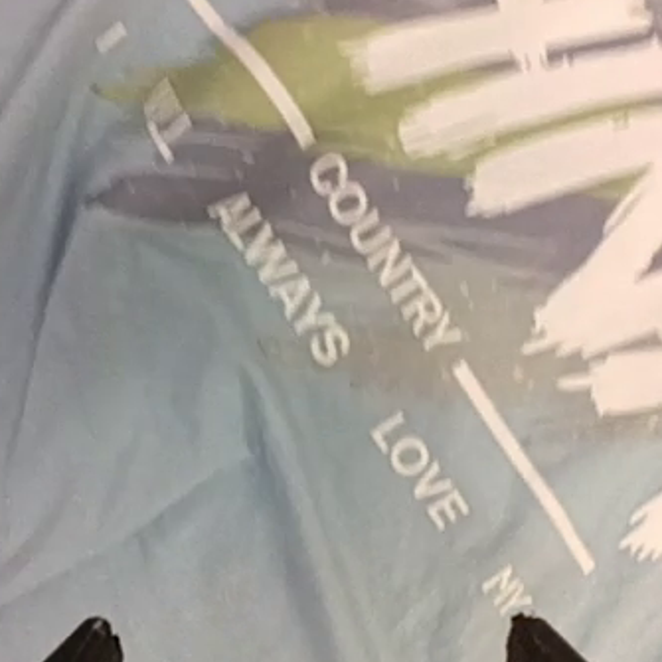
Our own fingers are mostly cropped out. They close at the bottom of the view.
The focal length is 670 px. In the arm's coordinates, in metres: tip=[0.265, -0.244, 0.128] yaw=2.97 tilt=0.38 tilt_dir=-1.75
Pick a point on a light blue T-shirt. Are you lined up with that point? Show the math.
Light blue T-shirt: at (342, 259)
Going straight down, the gripper lands at: (313, 446)
Gap right in the image: about 0.010 m
Gap up in the image: about 0.062 m
Image right, in the arm's axes = (cos(yaw), sin(yaw)) = (cos(2.97), sin(2.97)) = (-0.985, 0.171)
Image up, in the arm's axes = (-sin(yaw), cos(yaw)) = (-0.171, -0.985)
Move = gap right * image right + gap up * image up = 0.010 * (-0.985, 0.171) + 0.062 * (-0.171, -0.985) = (-0.020, -0.059) m
New position = tip + move = (0.265, -0.244) + (-0.020, -0.059) = (0.245, -0.303) m
Distance to move = sqrt((-0.020)^2 + (-0.059)^2) = 0.062 m
Lined up (within 0.02 m)? 0.062 >= 0.02, so no
